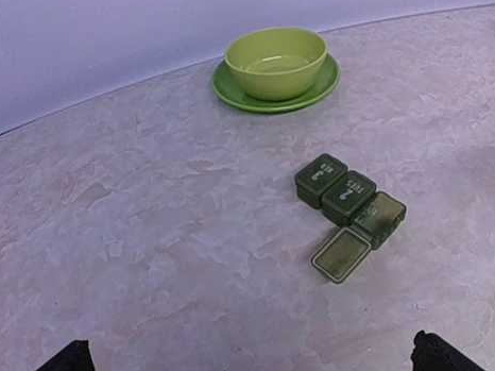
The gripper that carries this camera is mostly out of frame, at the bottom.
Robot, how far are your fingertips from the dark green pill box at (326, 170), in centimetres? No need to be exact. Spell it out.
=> Twenty-two centimetres
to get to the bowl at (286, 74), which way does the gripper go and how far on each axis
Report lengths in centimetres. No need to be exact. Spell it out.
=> Four centimetres right / two centimetres up / thirty centimetres forward
